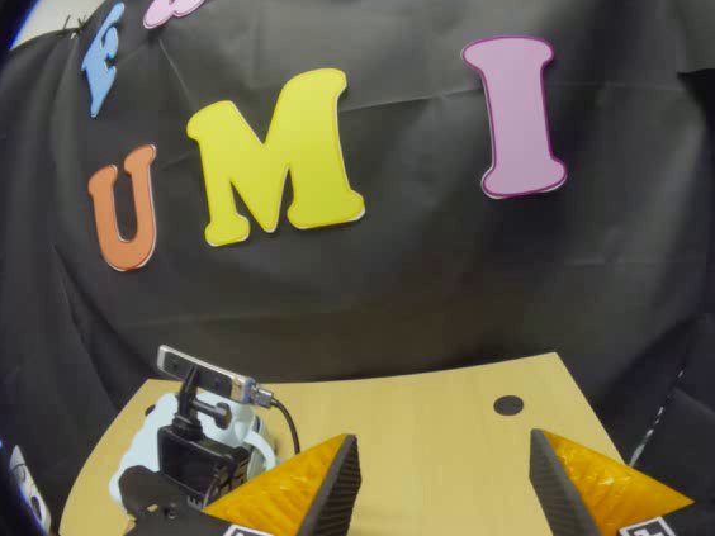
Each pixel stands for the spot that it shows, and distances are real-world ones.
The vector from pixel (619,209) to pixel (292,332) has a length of 71.9 cm.
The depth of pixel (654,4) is 47.8 cm.
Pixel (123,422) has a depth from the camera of 78.1 cm.
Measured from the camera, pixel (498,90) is 59.2 cm away.
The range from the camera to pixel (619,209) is 62.6 cm.
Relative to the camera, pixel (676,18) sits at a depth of 47.1 cm.
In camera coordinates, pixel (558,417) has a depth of 56.1 cm.
